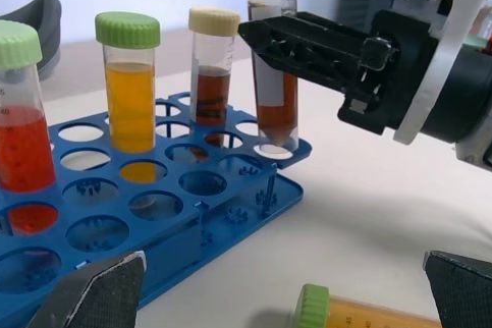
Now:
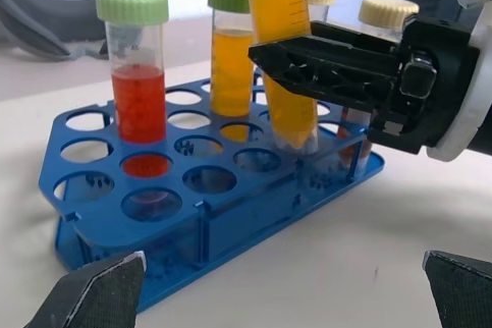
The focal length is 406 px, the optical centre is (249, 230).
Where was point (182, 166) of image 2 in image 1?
[68, 218]
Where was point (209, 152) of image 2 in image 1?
[103, 197]
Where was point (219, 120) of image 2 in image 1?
[120, 158]
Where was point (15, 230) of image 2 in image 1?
out of view
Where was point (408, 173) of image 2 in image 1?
[329, 201]
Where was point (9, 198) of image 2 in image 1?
out of view
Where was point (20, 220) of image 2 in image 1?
out of view
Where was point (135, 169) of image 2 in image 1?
[16, 223]
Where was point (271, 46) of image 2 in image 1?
moved
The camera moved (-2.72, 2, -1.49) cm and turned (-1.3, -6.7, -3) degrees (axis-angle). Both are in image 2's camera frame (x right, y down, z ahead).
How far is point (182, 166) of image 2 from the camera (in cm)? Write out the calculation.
In image 1: (68, 218)
Lens distortion: small
With the camera's turn undone = (68, 218) rotated by (1.3, 6.7, 3) degrees = (123, 202)
Parallax in x = 123 − 182 = -59 px
Pixels from centre = 123 − 249 = -126 px
Depth = (focal length × move right − pixels from centre × move ahead) ÷ parallax = (406 × (-2.72) − (-126) × (-1.49)) ÷ (-59) = (-1104.32 − 187.74) ÷ (-59) = -1292.06 ÷ (-59) = 21.9 cm
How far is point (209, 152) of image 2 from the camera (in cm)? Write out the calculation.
In image 1: (103, 197)
Lens distortion: small
With the camera's turn undone = (103, 197) rotated by (1.3, 6.7, 3) degrees = (156, 183)
Parallax in x = 156 − 209 = -53 px
Pixels from centre = 156 − 249 = -93 px
Depth = (focal length × move right − pixels from centre × move ahead) ÷ parallax = (406 × (-2.72) − (-93) × (-1.49)) ÷ (-53) = (-1104.32 − 138.57) ÷ (-53) = -1242.89 ÷ (-53) = 23.5 cm
